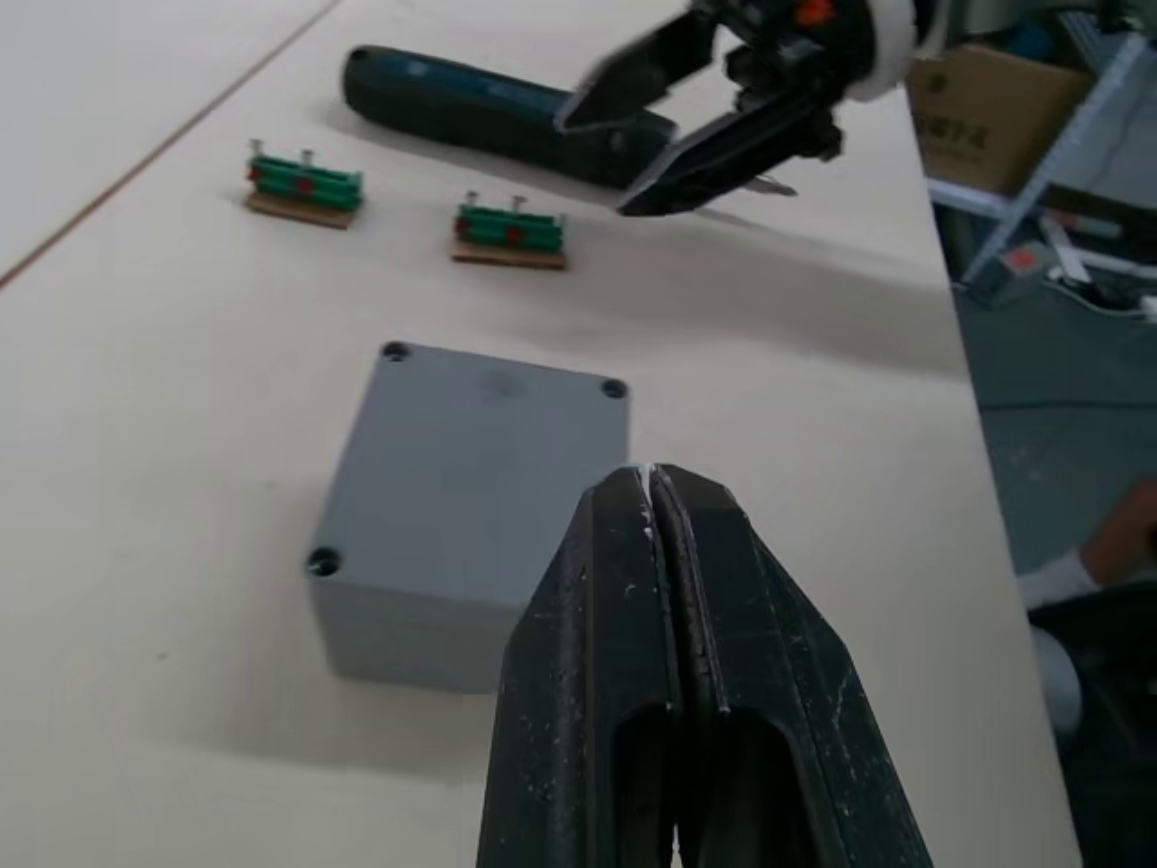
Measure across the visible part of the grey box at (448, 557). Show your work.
Physical span ≈ 9.1 cm
Endpoints: (405, 683), (517, 362)
Span in pixels = √((517 - 405)² + (683 - 362)²) = 340 px
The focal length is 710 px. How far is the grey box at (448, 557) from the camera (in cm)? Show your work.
Depth = focal length × physical span / span in pixels = 710 × 9.1 / 340 = 19.0 cm
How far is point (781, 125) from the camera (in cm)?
25.8
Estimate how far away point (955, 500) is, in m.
0.275
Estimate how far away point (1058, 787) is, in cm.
20.7
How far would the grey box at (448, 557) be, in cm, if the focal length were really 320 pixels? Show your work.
Depth = focal length × physical span / span in pixels = 320 × 9.1 / 340 = 8.6 cm
